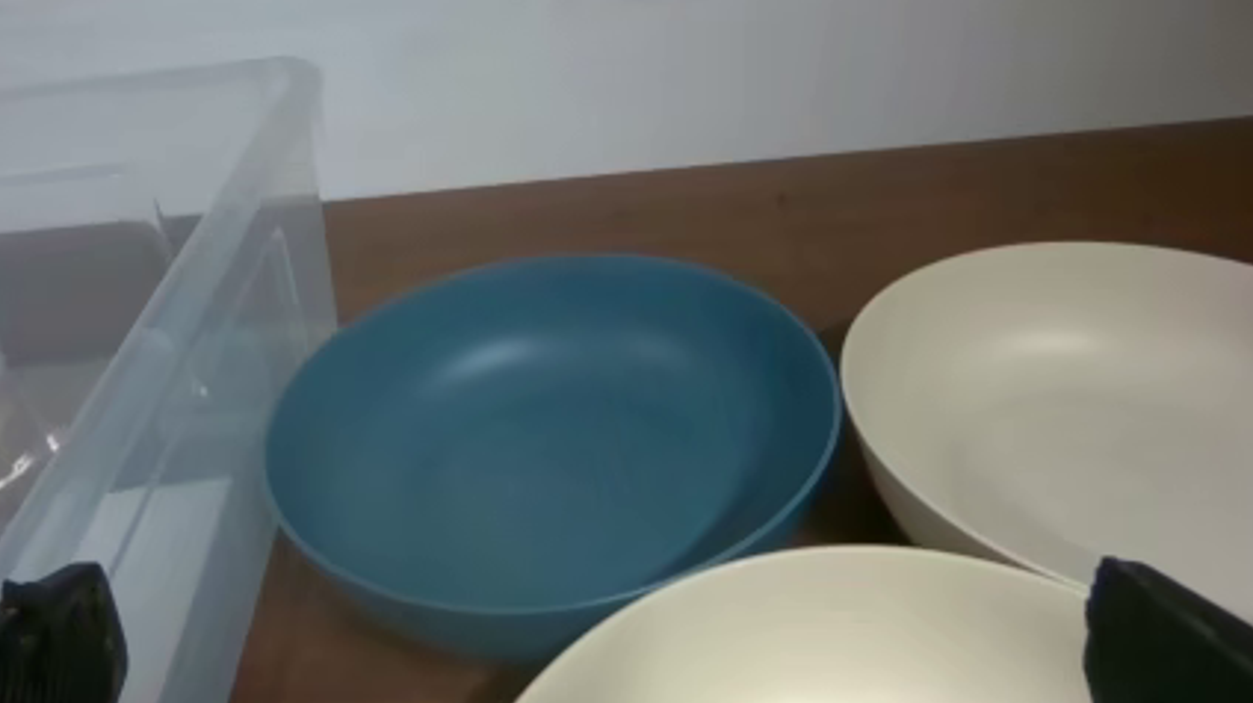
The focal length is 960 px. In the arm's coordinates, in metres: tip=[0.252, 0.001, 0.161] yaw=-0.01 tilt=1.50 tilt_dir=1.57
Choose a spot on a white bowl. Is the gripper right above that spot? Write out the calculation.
White bowl: pixel (1139, 403)
Where the gripper would land: below the image
Offset right in the image: about 0.204 m
Offset up in the image: about 0.241 m
Image right, in the arm's axes = (cos(yaw), sin(yaw)) = (cos(-0.01), sin(-0.01)) = (1.000, -0.010)
Image up, in the arm's axes = (-sin(yaw), cos(yaw)) = (0.010, 1.000)
Move = offset right * image right + offset up * image up = 0.204 * (1.000, -0.010) + 0.241 * (0.010, 1.000) = (0.206, 0.239) m
Target = tip + move = (0.252, 0.001) + (0.206, 0.239) = (0.458, 0.240) m
Distance to move = sqrt(0.206^2 + 0.239^2) = 0.316 m
Lined up (within 0.02 m)? 0.316 >= 0.02, so no
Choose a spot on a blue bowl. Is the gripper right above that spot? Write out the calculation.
Blue bowl: pixel (554, 432)
Where the gripper would land: below the image
Offset right in the image: about -0.029 m
Offset up in the image: about 0.246 m
Image right, in the arm's axes = (cos(yaw), sin(yaw)) = (cos(-0.01), sin(-0.01)) = (1.000, -0.010)
Image up, in the arm's axes = (-sin(yaw), cos(yaw)) = (0.010, 1.000)
Move = offset right * image right + offset up * image up = -0.029 * (1.000, -0.010) + 0.246 * (0.010, 1.000) = (-0.027, 0.246) m
Target = tip + move = (0.252, 0.001) + (-0.027, 0.246) = (0.225, 0.247) m
Distance to move = sqrt((-0.027)^2 + 0.246^2) = 0.247 m
Lined up (within 0.02 m)? 0.247 >= 0.02, so no
